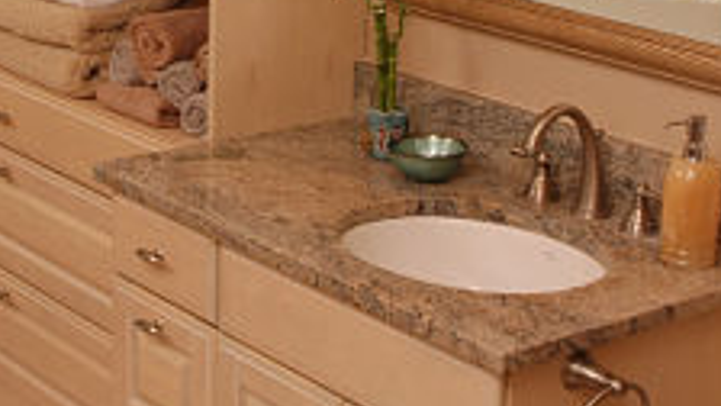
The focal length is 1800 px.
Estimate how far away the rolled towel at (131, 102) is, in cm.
332.4
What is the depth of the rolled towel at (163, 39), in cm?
333.4
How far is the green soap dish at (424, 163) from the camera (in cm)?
289.5
